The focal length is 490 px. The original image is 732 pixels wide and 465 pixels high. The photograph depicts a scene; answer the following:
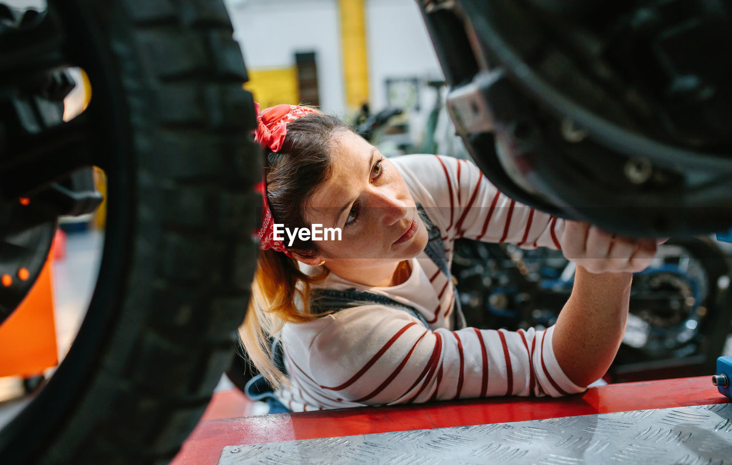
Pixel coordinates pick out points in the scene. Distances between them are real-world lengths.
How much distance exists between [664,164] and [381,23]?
19.6 feet

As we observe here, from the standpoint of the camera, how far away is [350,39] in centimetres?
571

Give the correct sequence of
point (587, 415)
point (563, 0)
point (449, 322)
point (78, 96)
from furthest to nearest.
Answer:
1. point (78, 96)
2. point (449, 322)
3. point (587, 415)
4. point (563, 0)

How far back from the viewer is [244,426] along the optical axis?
631 millimetres

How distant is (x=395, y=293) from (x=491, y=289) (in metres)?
1.07

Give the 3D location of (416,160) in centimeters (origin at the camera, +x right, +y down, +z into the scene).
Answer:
(9, -12, 84)

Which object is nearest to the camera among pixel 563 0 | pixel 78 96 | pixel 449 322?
pixel 563 0

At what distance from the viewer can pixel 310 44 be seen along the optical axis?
19.2 feet

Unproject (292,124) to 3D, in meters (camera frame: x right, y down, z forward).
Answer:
(-0.10, -0.15, 0.67)

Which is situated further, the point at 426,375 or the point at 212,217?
the point at 426,375

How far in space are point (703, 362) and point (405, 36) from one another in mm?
5052

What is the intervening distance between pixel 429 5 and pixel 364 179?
0.85ft

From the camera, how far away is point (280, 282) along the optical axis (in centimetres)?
71

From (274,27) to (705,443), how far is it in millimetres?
6138

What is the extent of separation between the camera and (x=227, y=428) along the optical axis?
63cm

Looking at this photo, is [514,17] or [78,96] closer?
[514,17]

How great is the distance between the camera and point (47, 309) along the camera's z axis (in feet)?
5.69

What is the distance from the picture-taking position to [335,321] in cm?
67

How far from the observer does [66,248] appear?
16.4 ft

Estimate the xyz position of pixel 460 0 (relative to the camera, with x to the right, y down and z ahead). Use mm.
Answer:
(64, -156, 330)

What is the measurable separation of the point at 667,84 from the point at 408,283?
0.51 meters

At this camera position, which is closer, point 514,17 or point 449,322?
point 514,17

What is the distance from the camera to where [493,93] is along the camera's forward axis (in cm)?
34
